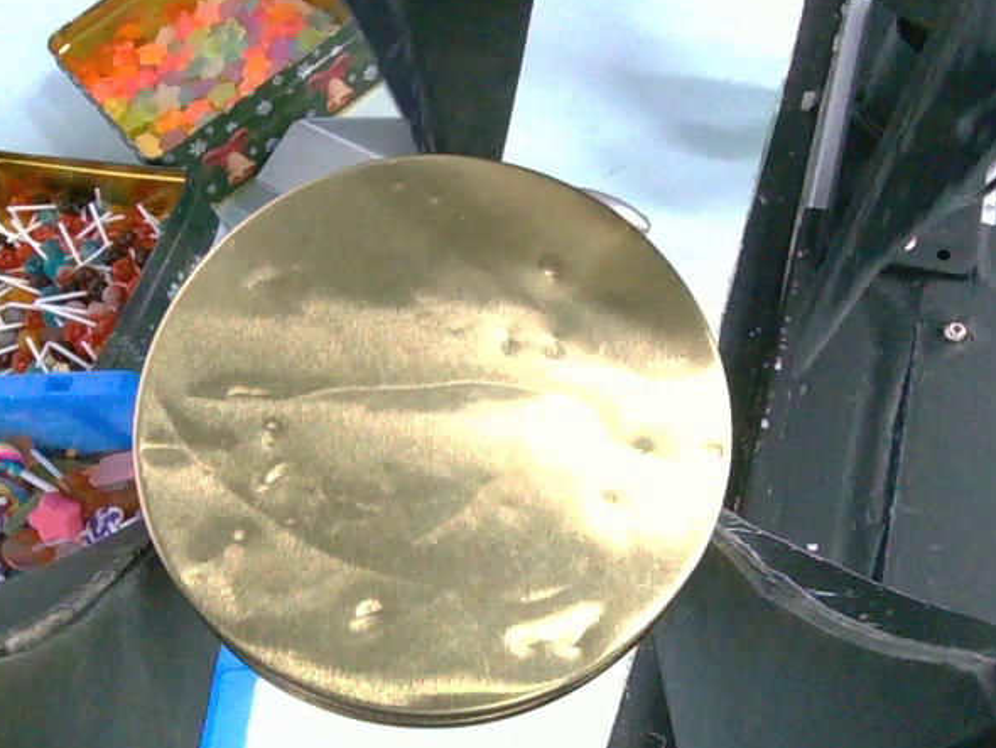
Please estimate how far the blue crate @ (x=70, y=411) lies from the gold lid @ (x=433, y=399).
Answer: 26.8 centimeters
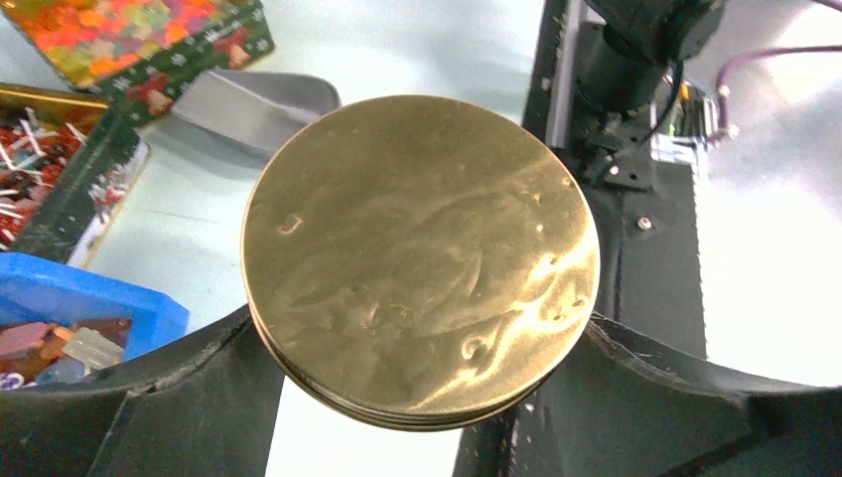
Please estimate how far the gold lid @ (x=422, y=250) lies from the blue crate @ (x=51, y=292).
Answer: 21.5 centimeters
